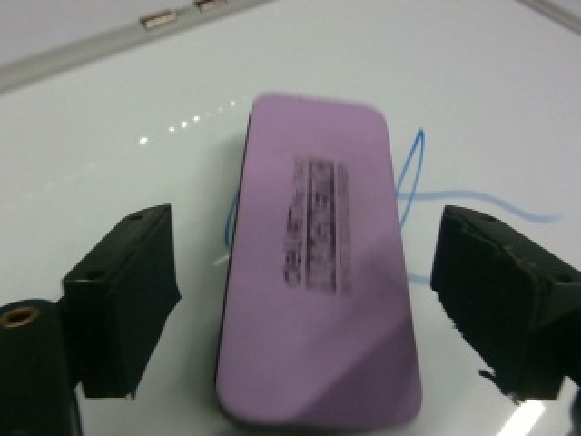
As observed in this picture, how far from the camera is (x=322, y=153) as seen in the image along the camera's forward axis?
0.137m

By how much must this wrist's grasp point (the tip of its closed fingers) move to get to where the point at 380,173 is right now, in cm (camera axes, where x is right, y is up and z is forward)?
(2.7, 2.3, 2.2)

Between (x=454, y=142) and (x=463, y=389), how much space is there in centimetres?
11.4

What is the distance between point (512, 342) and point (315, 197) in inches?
2.68

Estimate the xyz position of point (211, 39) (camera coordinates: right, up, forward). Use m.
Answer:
(-0.043, 0.096, 0.209)

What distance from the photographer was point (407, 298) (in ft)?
0.319

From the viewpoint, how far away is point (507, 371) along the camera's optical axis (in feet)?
0.253

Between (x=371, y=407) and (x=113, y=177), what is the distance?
12.4 centimetres

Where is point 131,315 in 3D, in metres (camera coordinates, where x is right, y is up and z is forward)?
(-0.029, -0.018, 0.071)

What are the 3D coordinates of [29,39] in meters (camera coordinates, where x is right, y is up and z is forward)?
(-0.139, 0.095, 0.201)

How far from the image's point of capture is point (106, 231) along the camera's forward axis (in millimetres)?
140

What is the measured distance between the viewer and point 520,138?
0.202m

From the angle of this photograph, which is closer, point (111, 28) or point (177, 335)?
point (177, 335)

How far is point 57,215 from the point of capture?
0.140m

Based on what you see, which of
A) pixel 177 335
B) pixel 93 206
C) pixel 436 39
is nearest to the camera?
pixel 177 335

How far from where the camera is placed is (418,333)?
0.451 feet

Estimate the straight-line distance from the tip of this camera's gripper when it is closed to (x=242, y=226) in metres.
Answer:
0.019

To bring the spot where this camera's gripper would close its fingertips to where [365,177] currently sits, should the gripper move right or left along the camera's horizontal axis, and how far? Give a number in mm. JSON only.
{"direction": "right", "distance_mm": 22}

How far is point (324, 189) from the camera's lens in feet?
0.421

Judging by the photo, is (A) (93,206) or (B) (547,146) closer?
(A) (93,206)

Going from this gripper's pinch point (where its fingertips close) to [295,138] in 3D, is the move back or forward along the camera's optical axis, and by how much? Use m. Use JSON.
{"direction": "forward", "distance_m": 0.025}

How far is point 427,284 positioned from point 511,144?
97 mm

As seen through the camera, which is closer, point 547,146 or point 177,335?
point 177,335

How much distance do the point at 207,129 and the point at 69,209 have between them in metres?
0.066

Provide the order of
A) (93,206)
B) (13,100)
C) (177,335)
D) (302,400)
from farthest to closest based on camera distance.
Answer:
(13,100) → (93,206) → (177,335) → (302,400)

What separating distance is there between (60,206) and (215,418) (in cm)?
9.4

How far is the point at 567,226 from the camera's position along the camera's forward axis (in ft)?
0.575
